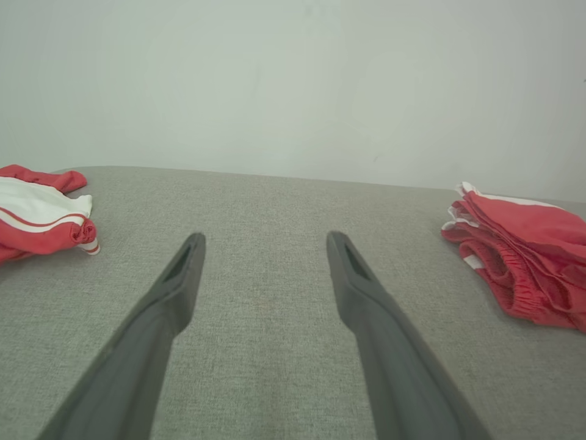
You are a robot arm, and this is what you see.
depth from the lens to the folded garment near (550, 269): 24.5 cm.
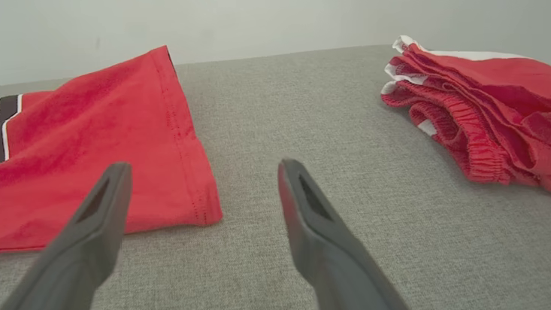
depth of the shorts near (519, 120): 24.0 cm.
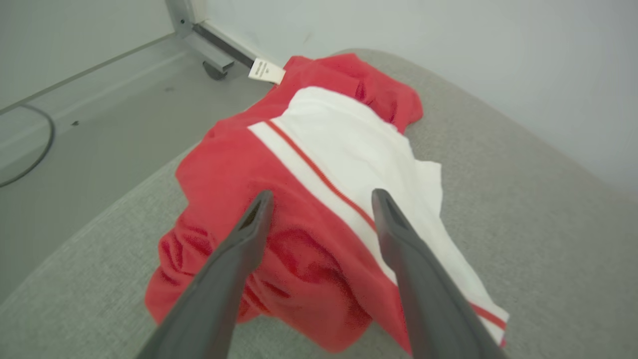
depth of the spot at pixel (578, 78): 30.6 cm.
